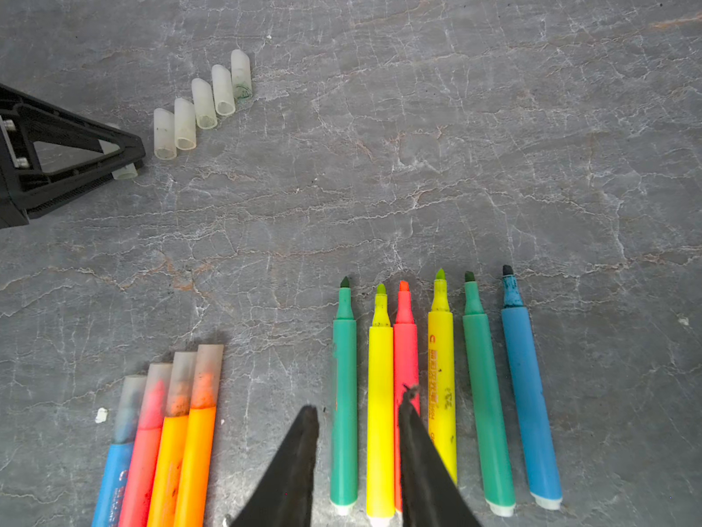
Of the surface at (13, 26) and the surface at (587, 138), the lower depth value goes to the surface at (587, 138).
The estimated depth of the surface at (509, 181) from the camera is 21 cm.
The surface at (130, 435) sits 19 cm from the camera.
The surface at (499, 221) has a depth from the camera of 20 cm.
